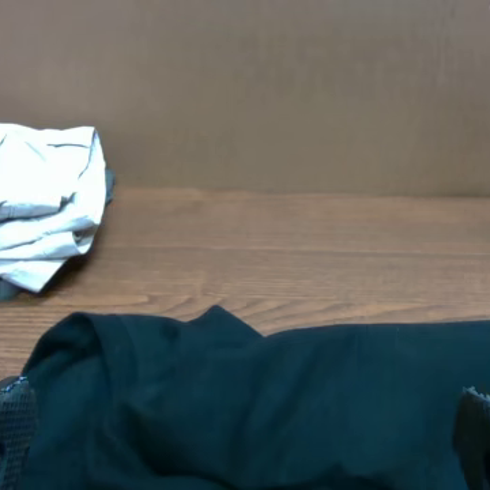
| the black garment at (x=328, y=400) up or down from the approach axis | Down. |
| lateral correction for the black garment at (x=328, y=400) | 4.8 cm to the right. |
